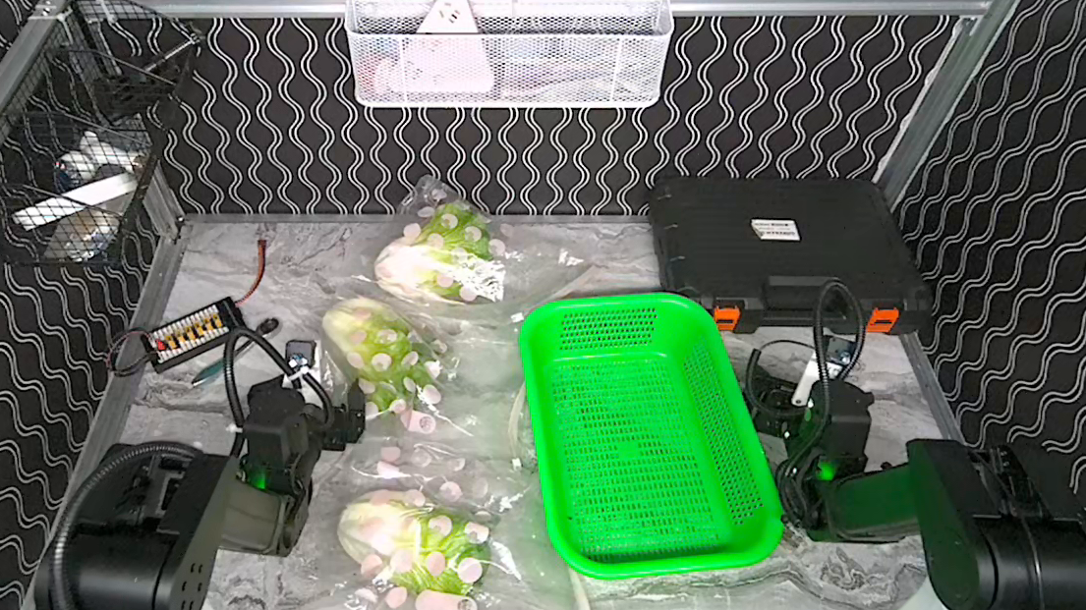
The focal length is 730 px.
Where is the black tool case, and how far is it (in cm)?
(765, 253), 110.1 cm
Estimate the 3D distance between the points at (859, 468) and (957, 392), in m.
0.405
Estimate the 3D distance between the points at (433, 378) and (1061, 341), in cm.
73.2
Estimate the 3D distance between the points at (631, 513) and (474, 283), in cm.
38.8
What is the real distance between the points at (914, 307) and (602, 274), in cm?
43.9
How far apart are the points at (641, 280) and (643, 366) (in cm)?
16.9
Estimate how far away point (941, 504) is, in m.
0.512
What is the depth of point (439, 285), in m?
1.086
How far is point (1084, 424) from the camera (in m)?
0.807
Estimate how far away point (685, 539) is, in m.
0.885
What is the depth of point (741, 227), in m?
1.118
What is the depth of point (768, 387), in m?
0.884
